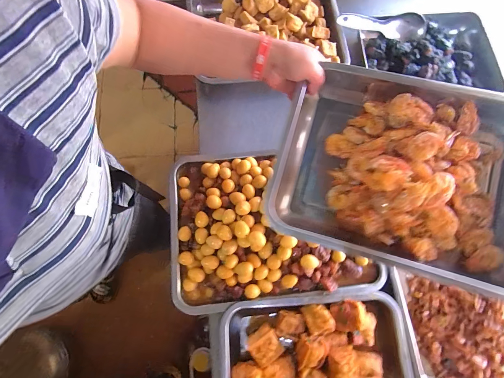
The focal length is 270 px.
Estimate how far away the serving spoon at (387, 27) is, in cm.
62.3
